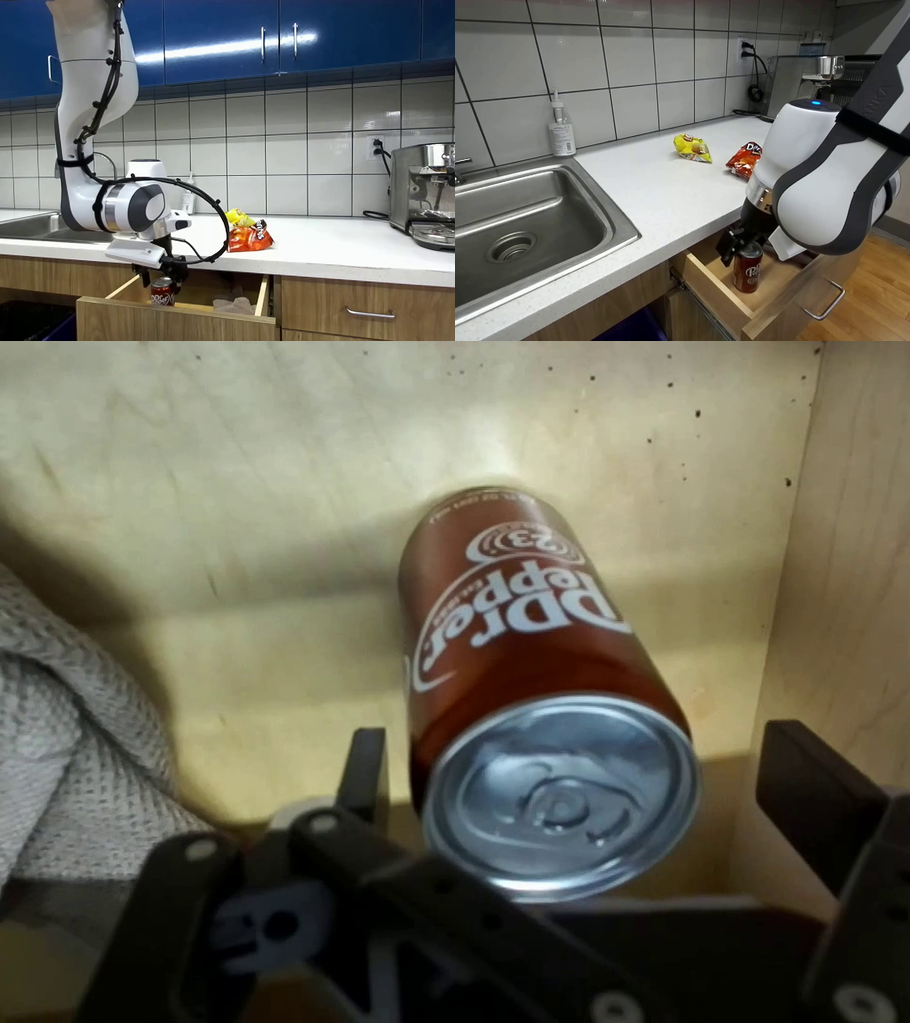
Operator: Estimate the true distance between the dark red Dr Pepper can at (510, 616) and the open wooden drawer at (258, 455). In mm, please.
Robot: about 94 mm
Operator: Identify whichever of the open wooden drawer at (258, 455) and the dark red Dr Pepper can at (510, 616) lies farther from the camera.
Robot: the open wooden drawer
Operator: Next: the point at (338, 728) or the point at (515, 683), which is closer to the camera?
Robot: the point at (515, 683)
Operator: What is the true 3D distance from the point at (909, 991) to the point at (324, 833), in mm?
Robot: about 79 mm
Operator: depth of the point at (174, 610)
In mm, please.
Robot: about 214 mm
